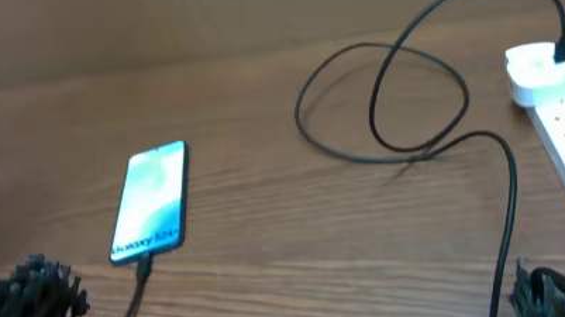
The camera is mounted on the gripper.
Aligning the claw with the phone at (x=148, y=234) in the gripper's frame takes 15.5cm left and 21.7cm down.
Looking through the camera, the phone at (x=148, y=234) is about 45.1cm away.
